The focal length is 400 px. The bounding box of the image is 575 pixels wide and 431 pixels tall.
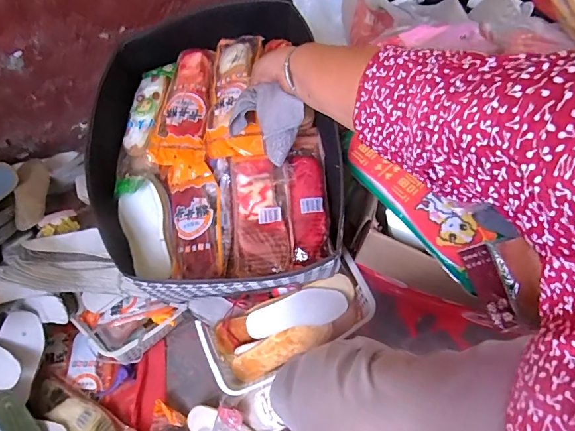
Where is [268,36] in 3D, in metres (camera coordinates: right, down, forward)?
(-0.035, -0.308, 0.685)

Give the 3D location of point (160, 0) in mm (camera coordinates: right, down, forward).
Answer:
(-255, -431, 780)

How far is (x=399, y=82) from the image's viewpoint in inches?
14.38

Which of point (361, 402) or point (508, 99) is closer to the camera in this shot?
point (508, 99)

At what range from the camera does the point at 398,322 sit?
0.777m

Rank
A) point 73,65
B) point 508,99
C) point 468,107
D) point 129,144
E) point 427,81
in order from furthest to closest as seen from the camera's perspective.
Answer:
point 73,65 → point 129,144 → point 427,81 → point 468,107 → point 508,99

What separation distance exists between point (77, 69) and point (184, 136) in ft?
1.311

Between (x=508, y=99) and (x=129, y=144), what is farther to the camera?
(x=129, y=144)

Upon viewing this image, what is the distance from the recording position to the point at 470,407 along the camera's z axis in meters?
0.284

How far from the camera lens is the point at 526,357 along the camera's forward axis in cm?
28.0

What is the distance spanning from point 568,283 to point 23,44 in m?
0.881

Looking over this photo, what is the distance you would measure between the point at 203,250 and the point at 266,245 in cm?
8.8

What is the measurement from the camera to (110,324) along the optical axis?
668 mm

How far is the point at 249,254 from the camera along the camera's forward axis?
21.70 inches

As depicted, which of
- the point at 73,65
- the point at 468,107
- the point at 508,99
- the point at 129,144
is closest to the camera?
the point at 508,99

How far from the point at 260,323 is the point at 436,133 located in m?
0.473

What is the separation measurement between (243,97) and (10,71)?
51.8cm

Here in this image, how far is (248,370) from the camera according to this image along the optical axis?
2.226ft

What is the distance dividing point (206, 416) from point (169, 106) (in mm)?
522

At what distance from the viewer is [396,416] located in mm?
281

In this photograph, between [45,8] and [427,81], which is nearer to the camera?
[427,81]

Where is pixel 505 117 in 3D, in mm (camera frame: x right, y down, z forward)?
(130, -59, 249)

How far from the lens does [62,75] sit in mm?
802
